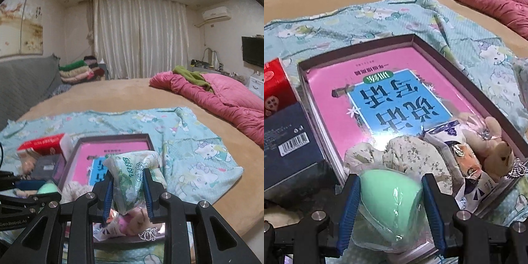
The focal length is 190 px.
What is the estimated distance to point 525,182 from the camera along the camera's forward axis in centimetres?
21.8

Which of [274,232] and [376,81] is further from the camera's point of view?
[376,81]

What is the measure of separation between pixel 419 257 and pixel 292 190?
0.134 metres

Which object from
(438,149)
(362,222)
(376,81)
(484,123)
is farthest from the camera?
(376,81)

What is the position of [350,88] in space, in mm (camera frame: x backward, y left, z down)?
(-275, 67, -65)

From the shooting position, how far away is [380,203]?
0.356ft

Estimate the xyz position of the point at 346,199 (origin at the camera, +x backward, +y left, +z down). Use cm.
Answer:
(-9.3, 2.5, 3.5)

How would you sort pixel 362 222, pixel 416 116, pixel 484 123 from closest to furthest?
pixel 362 222 → pixel 484 123 → pixel 416 116

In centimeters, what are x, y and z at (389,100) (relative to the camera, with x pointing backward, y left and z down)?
(-27.0, 0.9, -4.5)

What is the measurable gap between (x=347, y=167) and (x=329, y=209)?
4.09 inches

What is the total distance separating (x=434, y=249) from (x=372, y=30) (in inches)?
16.93

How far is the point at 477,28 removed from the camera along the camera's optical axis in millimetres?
441

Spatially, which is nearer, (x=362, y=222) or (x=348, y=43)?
(x=362, y=222)

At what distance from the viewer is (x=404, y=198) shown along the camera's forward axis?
4.34 inches

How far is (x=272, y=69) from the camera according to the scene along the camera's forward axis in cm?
17.7

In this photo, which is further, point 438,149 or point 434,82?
point 434,82

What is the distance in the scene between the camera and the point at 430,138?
0.196 meters

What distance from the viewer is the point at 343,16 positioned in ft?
1.421

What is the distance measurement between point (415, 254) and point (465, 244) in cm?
11.4

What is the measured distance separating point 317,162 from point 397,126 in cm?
12.3

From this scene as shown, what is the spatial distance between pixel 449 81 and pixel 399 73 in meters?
0.088

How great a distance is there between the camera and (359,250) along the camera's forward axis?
16.5 cm

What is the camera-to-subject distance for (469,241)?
6.3cm
